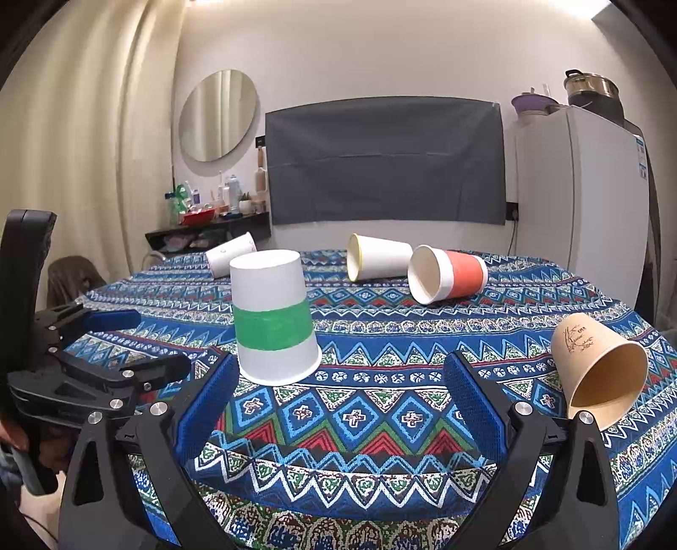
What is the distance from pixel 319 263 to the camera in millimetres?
487

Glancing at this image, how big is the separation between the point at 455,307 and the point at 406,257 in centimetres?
11.9

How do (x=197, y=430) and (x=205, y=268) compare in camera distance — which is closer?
(x=197, y=430)

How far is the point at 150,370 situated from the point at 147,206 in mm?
1420

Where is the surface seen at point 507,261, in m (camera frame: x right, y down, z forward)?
(0.342, -0.041, 0.440)

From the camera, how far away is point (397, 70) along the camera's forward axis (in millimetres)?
895

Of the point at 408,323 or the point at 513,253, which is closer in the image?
the point at 408,323

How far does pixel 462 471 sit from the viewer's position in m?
0.098

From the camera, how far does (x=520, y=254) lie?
980mm

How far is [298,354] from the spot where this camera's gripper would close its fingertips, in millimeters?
65

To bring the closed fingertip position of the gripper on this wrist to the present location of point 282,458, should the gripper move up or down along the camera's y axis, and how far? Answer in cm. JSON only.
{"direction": "down", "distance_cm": 6.1}

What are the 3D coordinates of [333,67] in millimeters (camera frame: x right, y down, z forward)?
(-16, -1037, 949)

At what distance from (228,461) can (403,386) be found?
129mm

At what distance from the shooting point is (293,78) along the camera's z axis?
100.2cm

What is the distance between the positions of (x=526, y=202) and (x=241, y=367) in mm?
1216

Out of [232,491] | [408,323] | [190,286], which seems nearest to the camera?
[232,491]

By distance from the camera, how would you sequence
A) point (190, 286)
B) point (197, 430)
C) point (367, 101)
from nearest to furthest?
point (197, 430)
point (190, 286)
point (367, 101)

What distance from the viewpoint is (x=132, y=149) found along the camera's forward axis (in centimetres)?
91.0

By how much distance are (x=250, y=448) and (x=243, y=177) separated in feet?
4.435

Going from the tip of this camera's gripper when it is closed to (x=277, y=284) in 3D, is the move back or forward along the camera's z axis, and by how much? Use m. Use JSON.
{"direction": "forward", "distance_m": 0.039}

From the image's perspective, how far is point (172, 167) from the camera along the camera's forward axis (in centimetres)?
125.2

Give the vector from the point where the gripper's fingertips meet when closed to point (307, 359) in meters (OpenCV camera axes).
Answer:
(-0.023, 0.023, 0.062)

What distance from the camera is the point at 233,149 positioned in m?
1.184

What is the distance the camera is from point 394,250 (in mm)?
376

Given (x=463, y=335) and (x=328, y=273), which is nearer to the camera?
(x=463, y=335)

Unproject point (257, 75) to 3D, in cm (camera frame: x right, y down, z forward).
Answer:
(-42.7, -110.5, 102.2)

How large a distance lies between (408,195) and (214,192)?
101.2 centimetres
